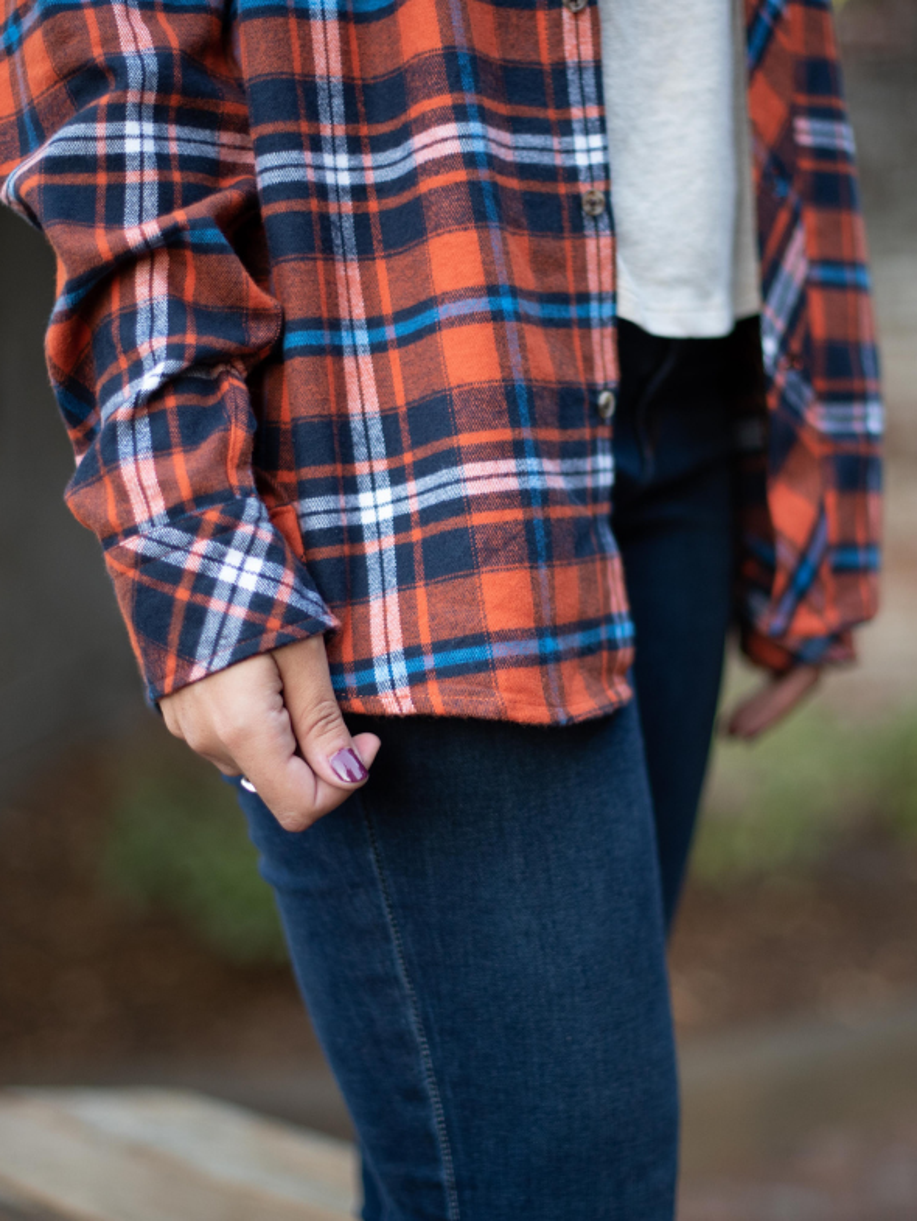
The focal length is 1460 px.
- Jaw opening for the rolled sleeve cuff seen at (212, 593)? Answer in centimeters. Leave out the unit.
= 9.4
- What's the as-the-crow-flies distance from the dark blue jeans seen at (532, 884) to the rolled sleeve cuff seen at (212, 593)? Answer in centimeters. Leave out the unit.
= 23.1
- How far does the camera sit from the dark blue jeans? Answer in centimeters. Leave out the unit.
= 78.2
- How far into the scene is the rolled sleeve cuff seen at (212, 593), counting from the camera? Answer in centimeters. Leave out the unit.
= 72.0
